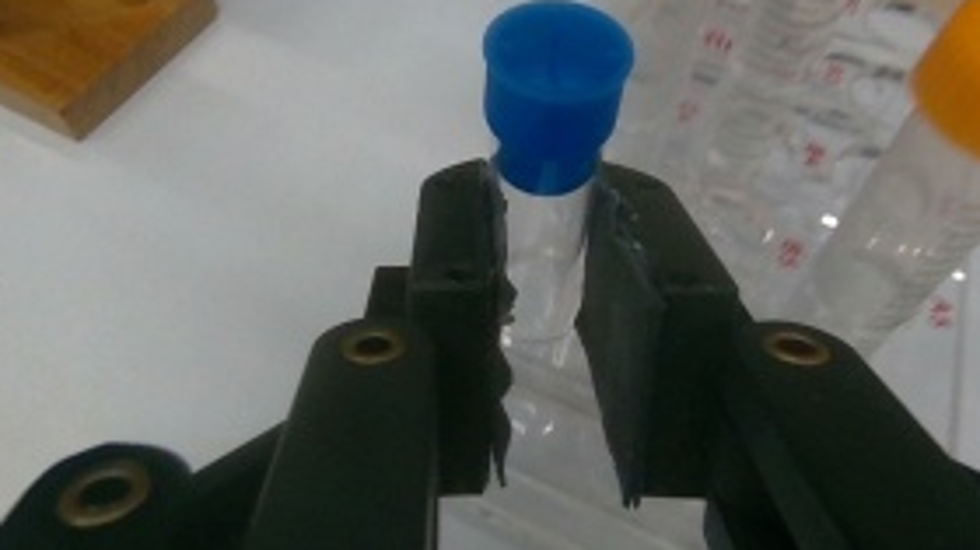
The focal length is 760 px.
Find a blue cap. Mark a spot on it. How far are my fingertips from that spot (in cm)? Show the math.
Where the fingertips would meet: at (524, 232), depth ~ 11.2 cm
Blue cap: at (561, 57), depth ~ 6.9 cm
Forward = object depth - fingertip depth = 6.9 - 11.2 = -4.3 cm
Right of the fingertips ~ 0.0 cm
Down from the fingertips ~ -1.8 cm
Distance = sqrt(forward**2 + right**2 + down**2) = sqrt((-4.3)**2 + 0.0**2 + (-1.8)**2) = 4.7 cm
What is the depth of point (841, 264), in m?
0.118
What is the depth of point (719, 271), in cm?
7.5
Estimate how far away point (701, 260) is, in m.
0.077
